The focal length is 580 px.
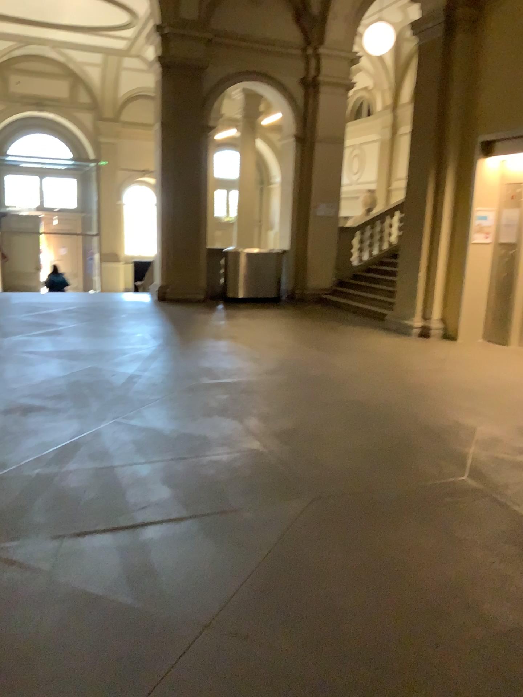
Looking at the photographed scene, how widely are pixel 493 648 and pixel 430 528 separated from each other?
0.84 meters

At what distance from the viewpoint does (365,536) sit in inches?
109

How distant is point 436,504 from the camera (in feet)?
10.3

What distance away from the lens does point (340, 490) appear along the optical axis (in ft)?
10.7

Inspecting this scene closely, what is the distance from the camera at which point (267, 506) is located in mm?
3029

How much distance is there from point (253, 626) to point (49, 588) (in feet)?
2.71

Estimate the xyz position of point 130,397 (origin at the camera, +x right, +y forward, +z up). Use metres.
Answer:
(-1.08, 4.77, -0.42)

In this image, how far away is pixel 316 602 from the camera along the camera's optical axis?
2270 millimetres

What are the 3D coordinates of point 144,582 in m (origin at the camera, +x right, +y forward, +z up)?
(-0.48, 2.35, -0.95)

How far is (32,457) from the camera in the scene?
11.6 feet

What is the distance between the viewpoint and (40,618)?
2.12 metres

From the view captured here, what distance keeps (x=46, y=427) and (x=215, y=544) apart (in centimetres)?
193

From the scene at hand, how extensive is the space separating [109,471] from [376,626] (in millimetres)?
1829

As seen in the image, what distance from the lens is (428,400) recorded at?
4.97 m

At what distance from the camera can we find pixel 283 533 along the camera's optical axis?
2764 millimetres

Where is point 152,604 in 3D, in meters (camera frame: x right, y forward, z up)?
(-0.42, 2.22, -0.98)
